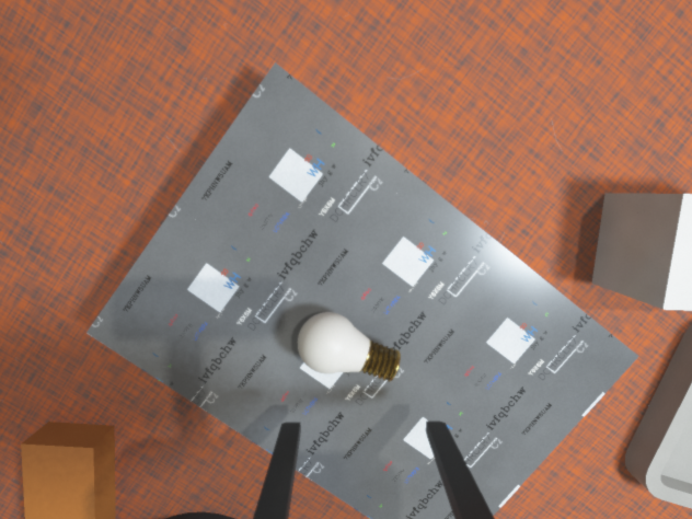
Q: Estimate the distance between the camera and pixel <303, 372>. Report lengths in m. Reply in plain English.
A: That's 0.181 m.
Q: Pixel <535, 498> and the bulb seen at <344, 348>: distance? Report lengths in m. Reply in plain English.
A: Best guess: 0.158 m.
Q: distance camera the book seen at <380, 266>
Report lengths in m. Reply in plain English.
A: About 0.174 m from the camera.
Q: Does pixel <671, 407> lie farther from the camera than the bulb seen at <344, 348>? Write 1 for yes and 0 for no.
A: 1
Q: Distance between the block seen at <649, 249> and the book seen at <380, 266> please
Report lengths in m. Reply in plain English.
A: 0.110 m or so.
